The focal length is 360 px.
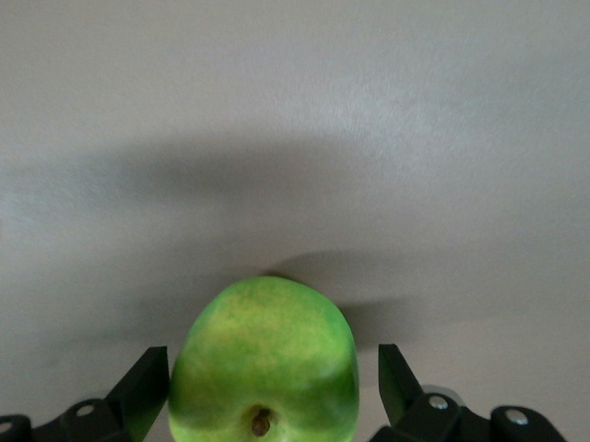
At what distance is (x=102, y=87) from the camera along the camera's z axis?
0.168 m

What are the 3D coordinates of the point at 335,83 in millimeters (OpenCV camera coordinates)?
(18, -65, 167)

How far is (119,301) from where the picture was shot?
187 mm

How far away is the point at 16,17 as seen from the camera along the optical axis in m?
0.163

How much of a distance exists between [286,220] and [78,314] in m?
0.122

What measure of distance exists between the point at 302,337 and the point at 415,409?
0.045 metres

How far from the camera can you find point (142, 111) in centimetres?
17.0

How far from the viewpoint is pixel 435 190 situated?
0.577 feet

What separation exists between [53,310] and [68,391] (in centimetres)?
4.9

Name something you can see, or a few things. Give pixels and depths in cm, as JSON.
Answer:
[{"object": "apple", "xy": [265, 368], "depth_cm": 12.3}]

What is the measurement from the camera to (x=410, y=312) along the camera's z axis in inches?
7.39

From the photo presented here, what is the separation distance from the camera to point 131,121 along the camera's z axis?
0.560 ft

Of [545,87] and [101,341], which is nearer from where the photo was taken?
[545,87]

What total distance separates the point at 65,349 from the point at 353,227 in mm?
169

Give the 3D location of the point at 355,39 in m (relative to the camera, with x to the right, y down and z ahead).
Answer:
(0.027, -0.085, 0.164)

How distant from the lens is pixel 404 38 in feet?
0.536

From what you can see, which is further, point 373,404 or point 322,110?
point 373,404

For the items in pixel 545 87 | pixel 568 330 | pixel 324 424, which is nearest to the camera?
pixel 324 424
